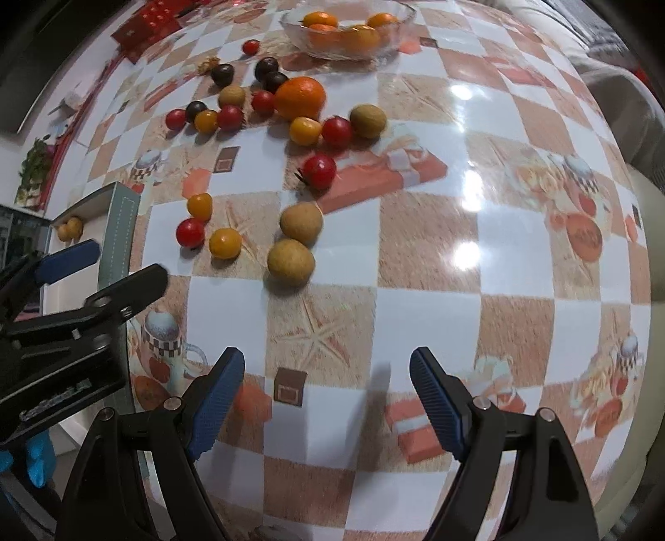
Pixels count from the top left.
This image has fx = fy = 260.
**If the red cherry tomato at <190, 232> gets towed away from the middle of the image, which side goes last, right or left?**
Right

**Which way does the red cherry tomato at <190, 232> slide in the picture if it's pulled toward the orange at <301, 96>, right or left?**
Right

